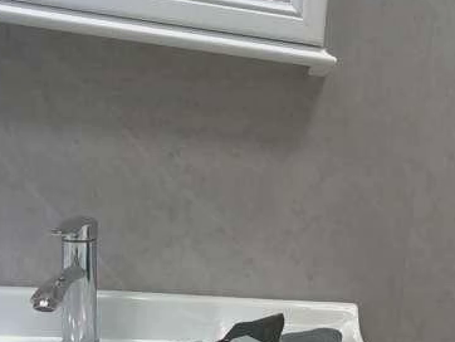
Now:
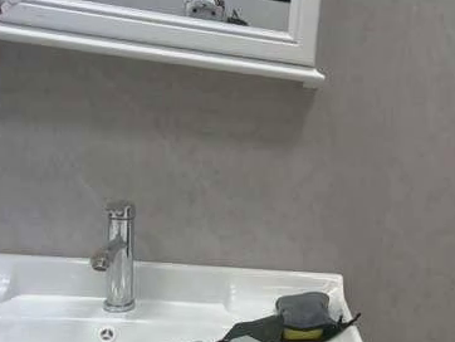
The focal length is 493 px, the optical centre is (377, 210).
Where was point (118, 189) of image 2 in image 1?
[80, 201]
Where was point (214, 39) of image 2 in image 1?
[195, 10]
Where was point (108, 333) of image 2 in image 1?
out of view
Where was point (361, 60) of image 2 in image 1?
[380, 42]
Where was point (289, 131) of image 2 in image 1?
[292, 129]
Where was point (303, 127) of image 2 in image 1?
[309, 124]
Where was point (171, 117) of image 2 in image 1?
[145, 112]
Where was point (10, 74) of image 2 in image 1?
out of view
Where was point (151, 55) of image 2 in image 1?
[113, 31]
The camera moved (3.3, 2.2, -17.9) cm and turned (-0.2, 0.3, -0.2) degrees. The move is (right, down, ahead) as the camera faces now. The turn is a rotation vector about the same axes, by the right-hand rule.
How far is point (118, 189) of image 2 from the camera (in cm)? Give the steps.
Match in image 1: (80, 201)
Lens distortion: small
With the camera's turn undone = (80, 201) rotated by (0.2, -0.3, 0.2) degrees = (76, 198)
Parallax in x = 76 - 118 = -42 px
Pixels from centre = 76 - 377 = -301 px
Depth = (focal length × move right - pixels from centre × move ahead) / parallax = (493 × 3.3 - (-301) × (-17.9)) / (-42) = (1626.9 - 5387.9) / (-42) = -3761 / (-42) = 89.5 cm
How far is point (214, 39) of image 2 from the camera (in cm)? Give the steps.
Match in image 1: (195, 10)
Lens distortion: small
With the camera's turn undone = (195, 10) rotated by (0.2, -0.3, 0.2) degrees = (193, 7)
Parallax in y = 7 - 39 = -32 px
Pixels from centre = 7 - 210 = -203 px
Depth = (focal length × move down - pixels from centre × move ahead) / parallax = (493 × 2.2 - (-203) × (-17.9)) / (-32) = (1084.6 - 3633.7) / (-32) = -2549.1 / (-32) = 79.7 cm
